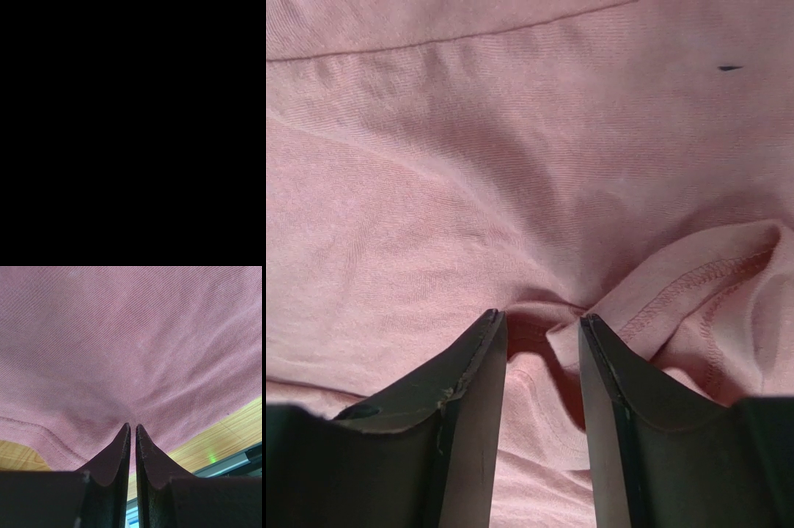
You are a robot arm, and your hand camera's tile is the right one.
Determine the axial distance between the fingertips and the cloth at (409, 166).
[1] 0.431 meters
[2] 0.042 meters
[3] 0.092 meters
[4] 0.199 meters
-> [2] 0.042 meters
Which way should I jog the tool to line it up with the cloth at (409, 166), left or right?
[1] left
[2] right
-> [1] left
